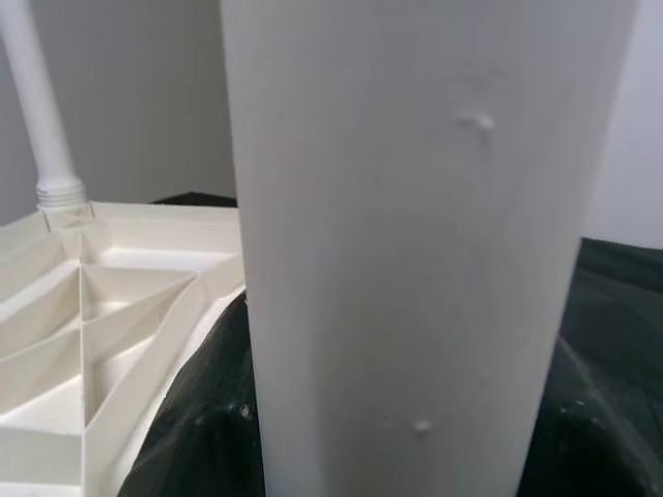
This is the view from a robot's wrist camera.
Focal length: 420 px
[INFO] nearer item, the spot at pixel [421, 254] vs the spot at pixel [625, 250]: the spot at pixel [421, 254]
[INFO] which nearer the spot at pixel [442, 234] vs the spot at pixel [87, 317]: the spot at pixel [442, 234]
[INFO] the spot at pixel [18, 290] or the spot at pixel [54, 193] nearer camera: the spot at pixel [18, 290]
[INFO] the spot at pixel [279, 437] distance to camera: 6.1 cm
